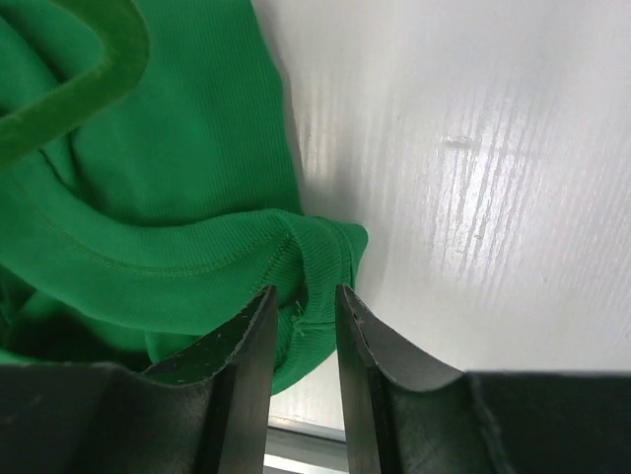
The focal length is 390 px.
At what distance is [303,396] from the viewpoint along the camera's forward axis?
0.227 meters

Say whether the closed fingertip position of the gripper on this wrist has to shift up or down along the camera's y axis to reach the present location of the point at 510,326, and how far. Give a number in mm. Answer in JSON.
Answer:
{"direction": "down", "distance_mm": 23}

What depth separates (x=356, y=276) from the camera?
0.592ft

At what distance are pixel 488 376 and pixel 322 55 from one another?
0.546ft

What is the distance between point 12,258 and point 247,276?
0.376 feet

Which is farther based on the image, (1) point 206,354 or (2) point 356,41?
(2) point 356,41

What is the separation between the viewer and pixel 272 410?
9.25 inches

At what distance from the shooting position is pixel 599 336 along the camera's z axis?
188 millimetres

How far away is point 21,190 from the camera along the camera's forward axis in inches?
7.21

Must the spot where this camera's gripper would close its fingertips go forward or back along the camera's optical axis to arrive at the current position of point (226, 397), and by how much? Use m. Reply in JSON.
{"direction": "back", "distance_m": 0.091}

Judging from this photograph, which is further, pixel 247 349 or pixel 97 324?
pixel 97 324

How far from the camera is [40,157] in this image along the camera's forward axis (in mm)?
181

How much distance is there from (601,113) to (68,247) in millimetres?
242

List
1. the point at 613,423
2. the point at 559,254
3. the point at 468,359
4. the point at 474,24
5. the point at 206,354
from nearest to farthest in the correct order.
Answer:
1. the point at 613,423
2. the point at 206,354
3. the point at 474,24
4. the point at 559,254
5. the point at 468,359

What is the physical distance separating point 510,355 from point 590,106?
0.403 feet

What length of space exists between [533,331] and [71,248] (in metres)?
0.228

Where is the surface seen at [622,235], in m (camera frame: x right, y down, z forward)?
(0.139, -0.002, 0.172)

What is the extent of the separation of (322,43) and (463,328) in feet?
0.503

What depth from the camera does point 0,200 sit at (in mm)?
184

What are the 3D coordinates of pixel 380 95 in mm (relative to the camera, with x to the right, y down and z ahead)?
(29, -65, 172)

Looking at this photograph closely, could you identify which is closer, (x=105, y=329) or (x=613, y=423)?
(x=613, y=423)

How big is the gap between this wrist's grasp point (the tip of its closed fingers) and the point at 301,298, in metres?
0.026

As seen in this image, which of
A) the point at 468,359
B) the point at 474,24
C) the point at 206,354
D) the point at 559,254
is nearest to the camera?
the point at 206,354

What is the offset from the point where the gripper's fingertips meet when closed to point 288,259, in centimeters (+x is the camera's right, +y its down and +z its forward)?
(-0.8, -1.2, 2.5)

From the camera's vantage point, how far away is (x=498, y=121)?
0.167 m

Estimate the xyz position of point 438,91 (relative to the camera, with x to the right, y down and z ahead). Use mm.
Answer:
(54, -65, 167)

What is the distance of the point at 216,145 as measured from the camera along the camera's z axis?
0.160 meters
